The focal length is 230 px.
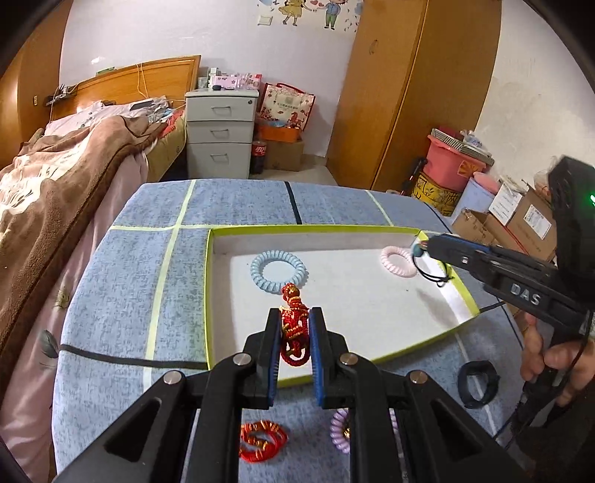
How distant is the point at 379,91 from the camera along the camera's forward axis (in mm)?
896

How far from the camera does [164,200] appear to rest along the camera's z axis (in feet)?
0.94

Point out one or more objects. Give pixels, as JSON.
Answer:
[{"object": "lime-green tray", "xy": [209, 297]}, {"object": "light blue spiral hair tie", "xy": [278, 266]}, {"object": "pink spiral hair tie", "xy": [397, 261]}, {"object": "black band", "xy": [478, 385]}, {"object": "purple spiral tie", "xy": [340, 427]}]

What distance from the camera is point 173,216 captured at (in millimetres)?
266

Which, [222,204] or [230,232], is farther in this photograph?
[222,204]

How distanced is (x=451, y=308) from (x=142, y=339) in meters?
0.33

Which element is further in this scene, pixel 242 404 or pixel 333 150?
pixel 333 150

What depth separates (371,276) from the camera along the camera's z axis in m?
0.25

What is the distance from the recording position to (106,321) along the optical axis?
14.7cm

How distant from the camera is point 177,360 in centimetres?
14.6

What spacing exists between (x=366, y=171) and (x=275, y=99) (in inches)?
31.01

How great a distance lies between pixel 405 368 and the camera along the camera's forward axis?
0.567 feet

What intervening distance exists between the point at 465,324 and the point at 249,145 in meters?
1.30

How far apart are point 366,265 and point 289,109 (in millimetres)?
1442

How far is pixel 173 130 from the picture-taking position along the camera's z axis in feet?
3.01

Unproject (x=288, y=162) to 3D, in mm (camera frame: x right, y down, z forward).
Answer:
(-40, -662, 1536)

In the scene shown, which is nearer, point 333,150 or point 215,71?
point 215,71

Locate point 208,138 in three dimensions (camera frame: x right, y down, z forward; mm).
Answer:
(-477, -651, 1089)
